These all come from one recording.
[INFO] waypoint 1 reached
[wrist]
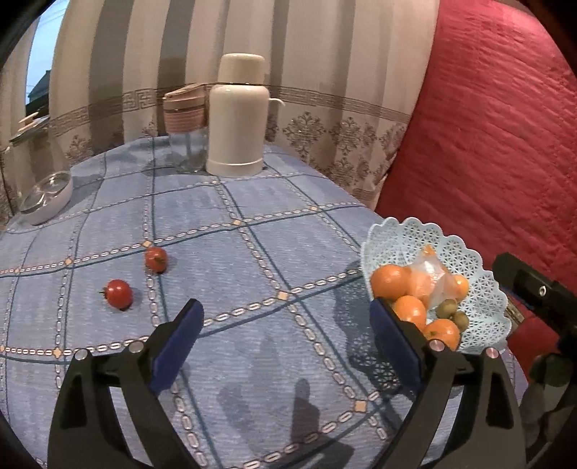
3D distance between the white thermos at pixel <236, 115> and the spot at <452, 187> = 922 mm
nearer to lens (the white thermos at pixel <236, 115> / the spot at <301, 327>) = the spot at <301, 327>
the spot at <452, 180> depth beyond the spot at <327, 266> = 494 mm
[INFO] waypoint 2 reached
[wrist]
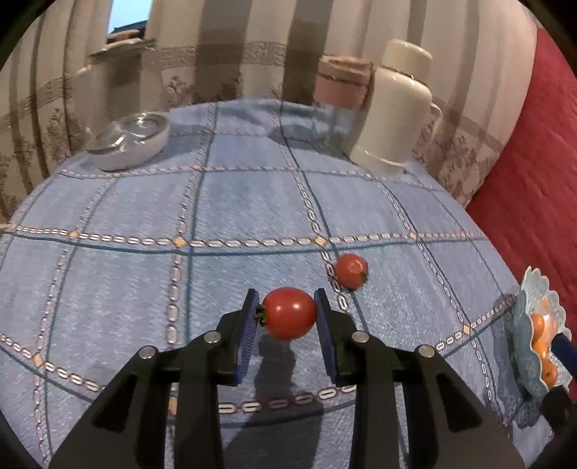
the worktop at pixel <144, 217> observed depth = 187 mm
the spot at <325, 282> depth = 177 mm
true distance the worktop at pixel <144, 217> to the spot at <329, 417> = 229 mm
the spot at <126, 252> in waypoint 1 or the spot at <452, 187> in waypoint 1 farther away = the spot at <452, 187> in waypoint 1
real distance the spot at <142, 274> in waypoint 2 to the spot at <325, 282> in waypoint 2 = 149 mm
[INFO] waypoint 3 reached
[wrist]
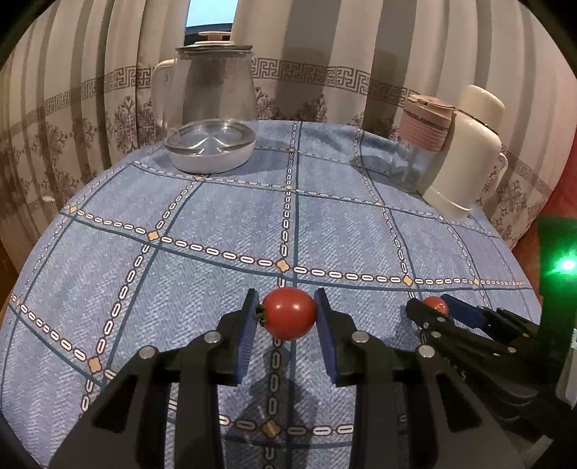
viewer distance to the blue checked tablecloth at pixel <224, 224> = 216 mm
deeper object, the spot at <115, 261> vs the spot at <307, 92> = the spot at <307, 92>
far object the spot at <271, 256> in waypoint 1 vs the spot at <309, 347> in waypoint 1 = the spot at <271, 256> in waypoint 1
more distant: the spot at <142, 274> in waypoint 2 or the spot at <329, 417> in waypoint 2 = the spot at <142, 274> in waypoint 2
